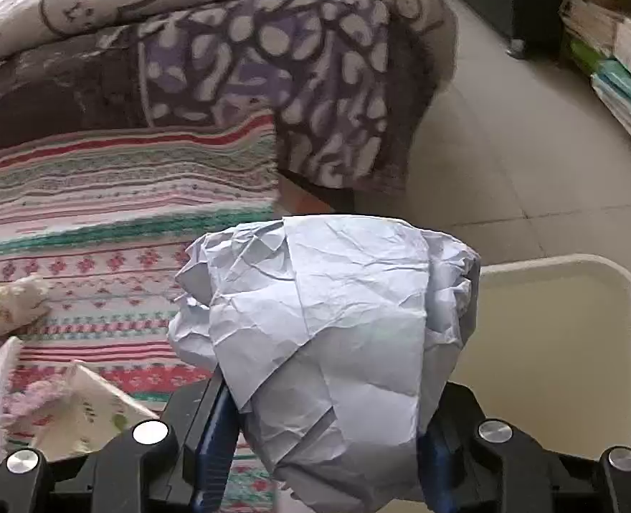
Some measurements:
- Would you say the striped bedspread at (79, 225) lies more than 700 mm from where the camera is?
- no
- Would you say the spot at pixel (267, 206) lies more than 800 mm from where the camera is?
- no
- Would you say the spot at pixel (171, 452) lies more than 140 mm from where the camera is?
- no
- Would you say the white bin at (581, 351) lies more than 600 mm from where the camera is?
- no
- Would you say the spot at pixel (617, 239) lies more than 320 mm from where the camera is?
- yes
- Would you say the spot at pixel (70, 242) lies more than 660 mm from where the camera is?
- no
